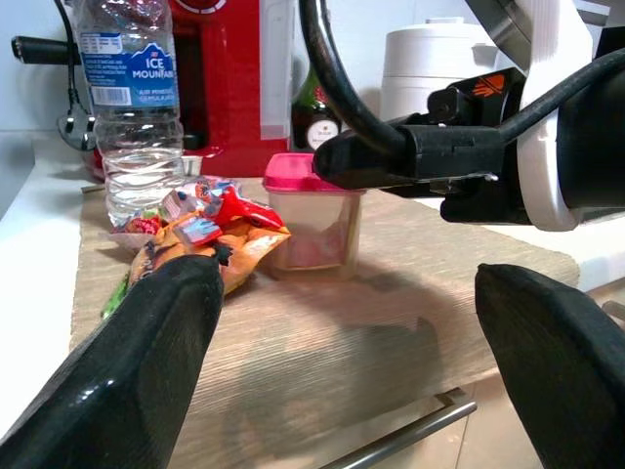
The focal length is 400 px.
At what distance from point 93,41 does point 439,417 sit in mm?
325

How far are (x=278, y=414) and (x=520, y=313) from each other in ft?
0.477

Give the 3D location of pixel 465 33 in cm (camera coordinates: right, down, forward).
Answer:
(22.4, -30.7, 60.2)

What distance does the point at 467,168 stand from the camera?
101 mm

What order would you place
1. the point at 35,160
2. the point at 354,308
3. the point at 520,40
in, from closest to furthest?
the point at 520,40 < the point at 354,308 < the point at 35,160

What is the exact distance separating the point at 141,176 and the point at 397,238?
0.207 metres

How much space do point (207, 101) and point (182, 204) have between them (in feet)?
0.876

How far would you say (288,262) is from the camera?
0.251 meters

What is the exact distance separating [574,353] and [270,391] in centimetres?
14.8

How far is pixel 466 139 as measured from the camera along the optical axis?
9.8 centimetres

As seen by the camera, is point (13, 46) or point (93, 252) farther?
point (13, 46)

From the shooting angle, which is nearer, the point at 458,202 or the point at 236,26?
the point at 458,202

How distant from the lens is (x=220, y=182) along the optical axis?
25.7 cm

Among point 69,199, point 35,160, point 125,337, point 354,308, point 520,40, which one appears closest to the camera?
point 125,337

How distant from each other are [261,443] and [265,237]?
101mm

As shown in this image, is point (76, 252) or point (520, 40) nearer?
point (520, 40)

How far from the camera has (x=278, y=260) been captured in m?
0.250

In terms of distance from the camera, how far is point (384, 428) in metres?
0.240

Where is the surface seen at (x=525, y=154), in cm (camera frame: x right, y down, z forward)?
(6.9, -2.7, 13.1)

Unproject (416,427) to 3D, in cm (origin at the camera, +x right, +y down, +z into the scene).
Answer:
(5.9, 11.5, 23.9)

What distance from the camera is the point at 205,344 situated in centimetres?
8.9

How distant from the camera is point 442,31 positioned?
0.603 metres

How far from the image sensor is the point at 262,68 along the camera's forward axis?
1.628 ft
